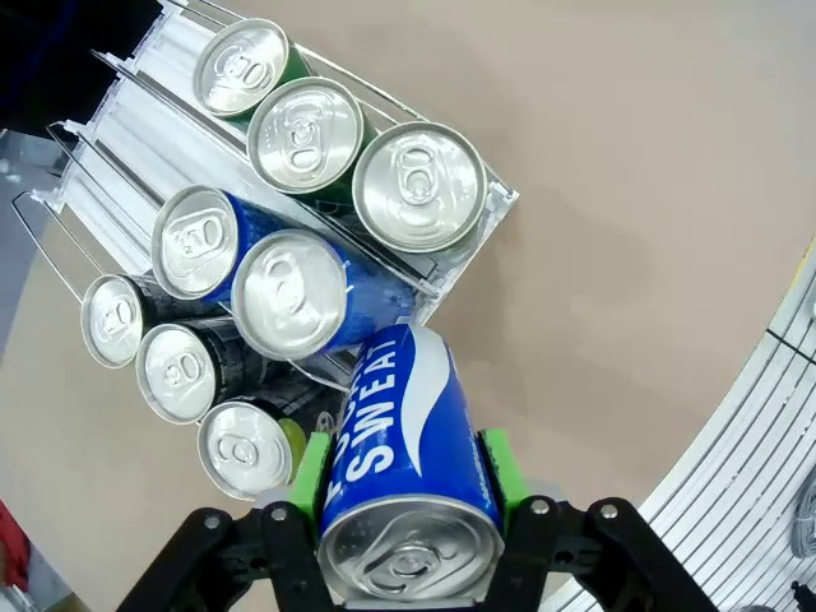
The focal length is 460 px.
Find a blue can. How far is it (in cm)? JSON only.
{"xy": [402, 446], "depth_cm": 11.8}
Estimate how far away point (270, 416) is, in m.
0.204
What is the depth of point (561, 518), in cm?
10.1
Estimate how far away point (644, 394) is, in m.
0.299
